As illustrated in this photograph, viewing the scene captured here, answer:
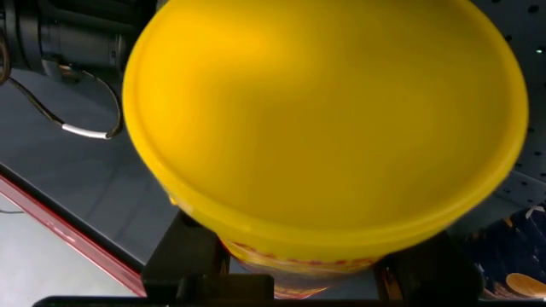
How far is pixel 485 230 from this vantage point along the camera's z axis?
26.8cm

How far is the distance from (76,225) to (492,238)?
16.86 inches

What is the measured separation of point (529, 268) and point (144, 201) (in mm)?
368

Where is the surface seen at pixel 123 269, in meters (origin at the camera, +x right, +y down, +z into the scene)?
(-0.153, 0.118, 0.286)

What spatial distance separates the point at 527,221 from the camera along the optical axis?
226 mm

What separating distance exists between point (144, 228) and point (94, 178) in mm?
100

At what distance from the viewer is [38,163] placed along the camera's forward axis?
353mm

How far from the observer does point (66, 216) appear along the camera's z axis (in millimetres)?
319

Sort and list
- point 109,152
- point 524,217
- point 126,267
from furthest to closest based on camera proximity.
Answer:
point 109,152
point 126,267
point 524,217

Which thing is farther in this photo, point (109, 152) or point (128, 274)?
point (109, 152)

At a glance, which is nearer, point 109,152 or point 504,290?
point 504,290

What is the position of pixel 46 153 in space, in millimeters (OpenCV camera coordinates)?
(-294, 0, 361)

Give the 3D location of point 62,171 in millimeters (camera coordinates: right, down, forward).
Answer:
(-262, 22, 347)

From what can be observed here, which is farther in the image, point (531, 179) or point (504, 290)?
point (531, 179)

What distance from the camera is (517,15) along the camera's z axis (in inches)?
9.36

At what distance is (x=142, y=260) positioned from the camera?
0.948 ft

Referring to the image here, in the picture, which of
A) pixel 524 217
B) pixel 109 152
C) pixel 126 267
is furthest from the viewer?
pixel 109 152

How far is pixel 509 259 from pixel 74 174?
18.20 inches

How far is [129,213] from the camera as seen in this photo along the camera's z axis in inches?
12.57

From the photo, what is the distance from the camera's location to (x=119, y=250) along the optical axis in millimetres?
298

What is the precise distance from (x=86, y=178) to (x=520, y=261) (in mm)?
447

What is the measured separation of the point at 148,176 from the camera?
13.60 inches

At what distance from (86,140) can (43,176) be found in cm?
6.5
